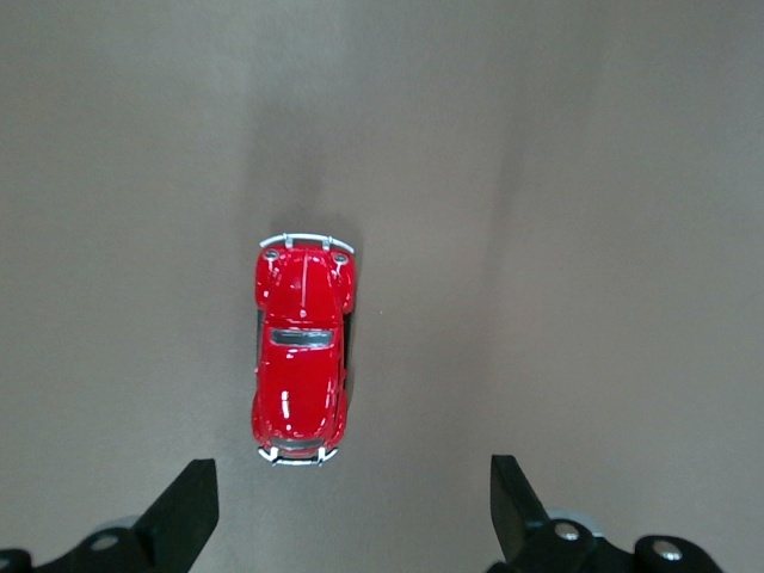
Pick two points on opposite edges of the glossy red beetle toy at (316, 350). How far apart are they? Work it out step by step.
Actual span: about 4.1 cm
Edges: (258, 347), (348, 352)
Apparent span = sqrt((348 - 258)^2 + (352 - 347)^2) = 90 px
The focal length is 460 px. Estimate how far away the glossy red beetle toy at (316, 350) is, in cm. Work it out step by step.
Distance from the camera = focal length * actual span / apparent span = 460 * 4.1 / 90 = 21.0 cm
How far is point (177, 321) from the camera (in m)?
0.225
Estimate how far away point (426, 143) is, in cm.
22.3
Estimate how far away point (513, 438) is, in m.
0.263
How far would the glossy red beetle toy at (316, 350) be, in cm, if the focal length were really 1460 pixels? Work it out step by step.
Distance from the camera = focal length * actual span / apparent span = 1460 * 4.1 / 90 = 66.5 cm
